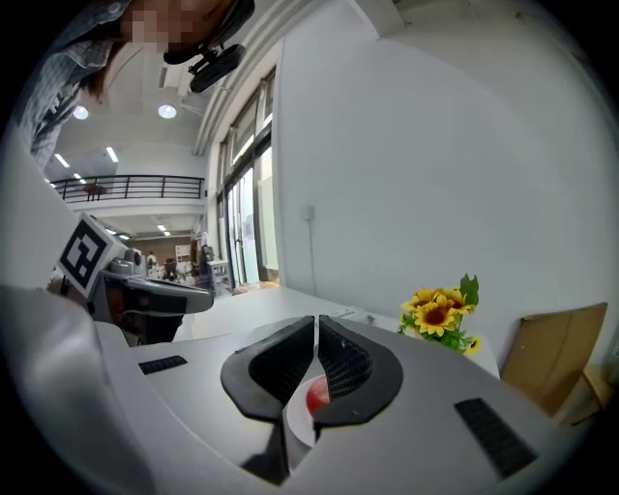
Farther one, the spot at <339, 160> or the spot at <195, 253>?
the spot at <195, 253>
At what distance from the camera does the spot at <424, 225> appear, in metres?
about 0.496m
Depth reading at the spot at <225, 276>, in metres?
about 3.042m
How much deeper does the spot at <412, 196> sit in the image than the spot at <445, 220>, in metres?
about 0.076m
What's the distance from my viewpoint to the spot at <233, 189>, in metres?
about 2.711m
